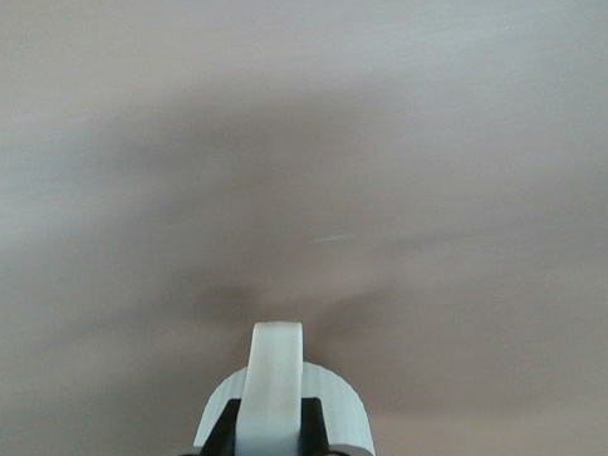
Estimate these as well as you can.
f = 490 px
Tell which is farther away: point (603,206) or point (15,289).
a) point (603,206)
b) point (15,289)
b
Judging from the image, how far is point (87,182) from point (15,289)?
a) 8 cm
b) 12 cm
a
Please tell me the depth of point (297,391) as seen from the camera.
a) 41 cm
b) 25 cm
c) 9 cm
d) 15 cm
d
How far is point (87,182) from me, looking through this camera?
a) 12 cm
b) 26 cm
b
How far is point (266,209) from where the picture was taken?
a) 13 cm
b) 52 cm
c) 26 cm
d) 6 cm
c
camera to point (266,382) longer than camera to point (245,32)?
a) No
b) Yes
a
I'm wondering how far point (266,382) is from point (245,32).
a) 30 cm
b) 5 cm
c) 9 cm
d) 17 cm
d
